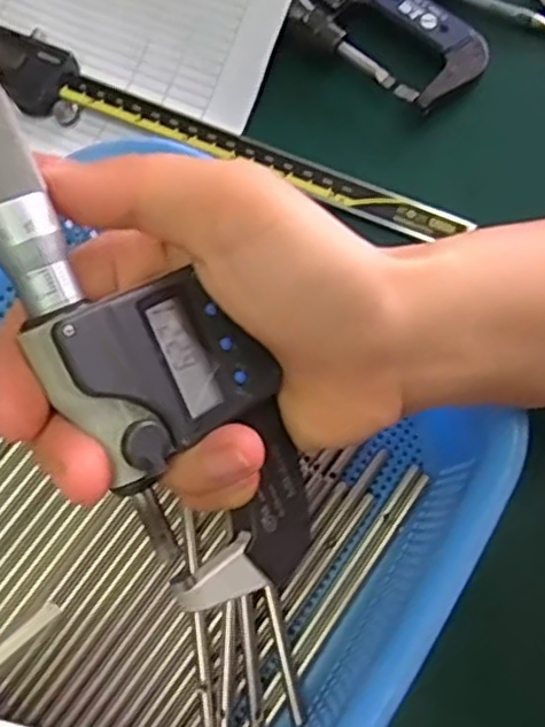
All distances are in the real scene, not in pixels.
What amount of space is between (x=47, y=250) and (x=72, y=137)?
0.223 m

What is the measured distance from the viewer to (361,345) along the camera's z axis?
194 mm

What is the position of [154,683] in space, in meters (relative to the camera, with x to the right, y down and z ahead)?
(-0.048, 0.132, 0.315)

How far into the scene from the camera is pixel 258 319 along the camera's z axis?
0.195m

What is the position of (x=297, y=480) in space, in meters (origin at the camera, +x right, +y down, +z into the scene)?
(0.008, 0.035, 0.225)

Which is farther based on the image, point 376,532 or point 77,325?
point 376,532

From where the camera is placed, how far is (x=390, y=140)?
1.266 ft

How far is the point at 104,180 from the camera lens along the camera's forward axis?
0.610ft

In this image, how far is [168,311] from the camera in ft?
0.638

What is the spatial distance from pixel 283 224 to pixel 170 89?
230 mm

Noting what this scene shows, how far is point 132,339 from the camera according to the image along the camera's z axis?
18.4 centimetres

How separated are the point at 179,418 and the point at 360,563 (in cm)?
15.0

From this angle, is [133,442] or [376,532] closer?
[133,442]

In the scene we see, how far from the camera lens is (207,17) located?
0.381 meters

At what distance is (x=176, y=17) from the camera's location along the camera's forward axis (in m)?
0.386

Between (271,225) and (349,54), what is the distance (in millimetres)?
224

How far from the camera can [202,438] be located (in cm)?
19.3

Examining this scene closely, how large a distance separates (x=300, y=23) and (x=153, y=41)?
0.074 m

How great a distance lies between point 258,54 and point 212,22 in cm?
2.9

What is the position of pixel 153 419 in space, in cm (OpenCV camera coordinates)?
(-2.9, 1.4, 18.9)
